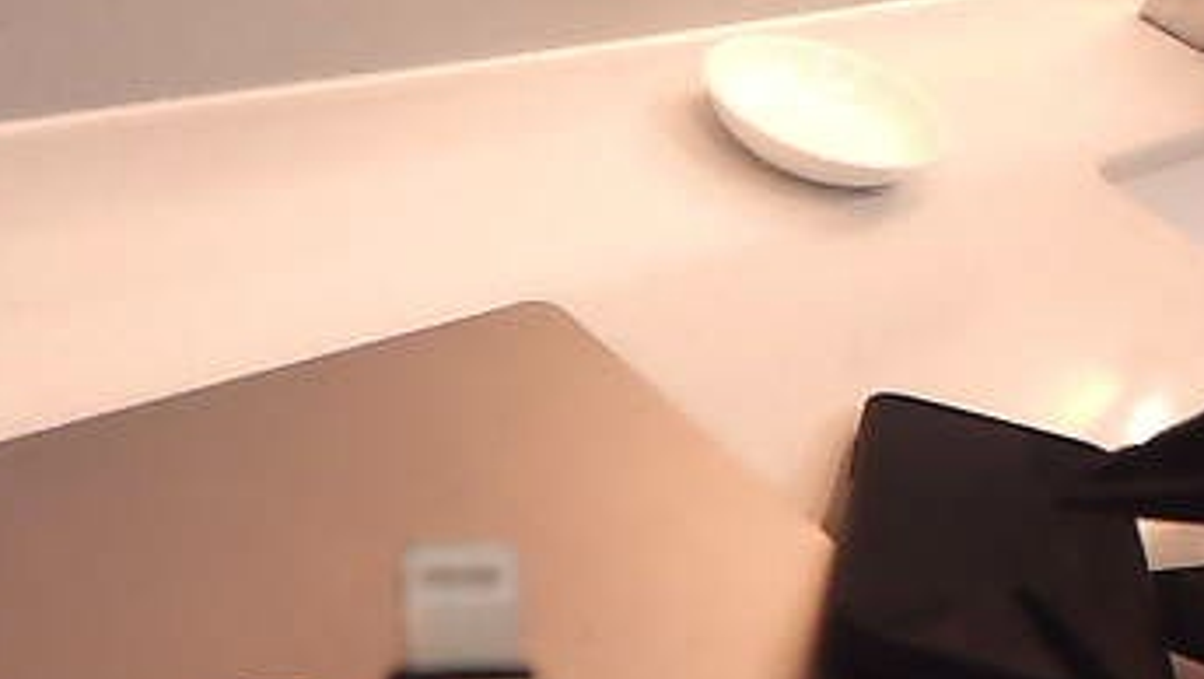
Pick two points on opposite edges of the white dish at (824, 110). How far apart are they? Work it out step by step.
Actual size ≈ 9.9 cm
Edges: (703, 84), (933, 142)
Size in pixels = √((933 − 703)² + (142 − 84)²) = 237 px
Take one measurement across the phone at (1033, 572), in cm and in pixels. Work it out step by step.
Actual size ≈ 8.5 cm
Edges: (829, 522), (1155, 603)
Size in pixels = √((1155 − 829)² + (603 − 522)²) = 336 px
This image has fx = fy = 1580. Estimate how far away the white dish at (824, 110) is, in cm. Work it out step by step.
Depth = focal length × actual size / size in pixels = 1580 × 9.9 / 237 = 66.0 cm
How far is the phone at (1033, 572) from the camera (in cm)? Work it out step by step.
Depth = focal length × actual size / size in pixels = 1580 × 8.5 / 336 = 40.0 cm
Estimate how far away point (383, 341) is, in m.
0.436
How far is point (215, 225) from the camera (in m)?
0.495
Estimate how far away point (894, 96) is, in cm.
66.3
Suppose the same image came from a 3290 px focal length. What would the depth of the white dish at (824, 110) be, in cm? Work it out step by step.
Depth = focal length × actual size / size in pixels = 3290 × 9.9 / 237 = 137.4 cm
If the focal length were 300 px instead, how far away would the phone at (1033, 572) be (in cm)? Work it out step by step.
Depth = focal length × actual size / size in pixels = 300 × 8.5 / 336 = 7.6 cm
